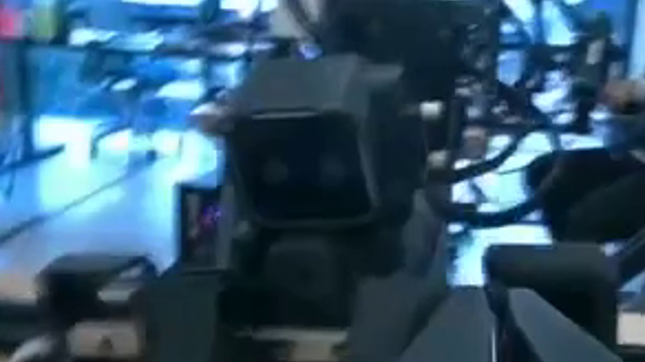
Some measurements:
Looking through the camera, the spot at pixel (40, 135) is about 4.24m away.
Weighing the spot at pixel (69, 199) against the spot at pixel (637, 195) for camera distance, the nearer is the spot at pixel (637, 195).
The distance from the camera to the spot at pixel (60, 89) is 4.24m.
